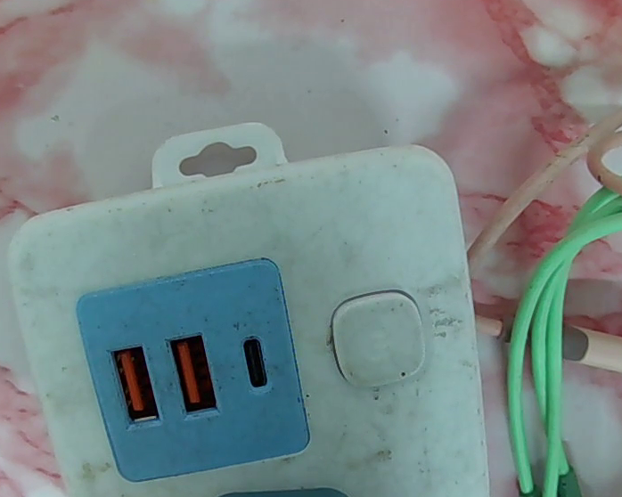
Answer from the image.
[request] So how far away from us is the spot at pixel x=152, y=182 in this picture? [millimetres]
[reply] 122 mm
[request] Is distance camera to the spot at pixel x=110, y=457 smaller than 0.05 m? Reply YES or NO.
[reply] NO
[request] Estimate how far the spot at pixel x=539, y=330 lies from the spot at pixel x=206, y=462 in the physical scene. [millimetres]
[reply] 75 mm
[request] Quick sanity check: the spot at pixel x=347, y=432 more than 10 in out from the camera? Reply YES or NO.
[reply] NO
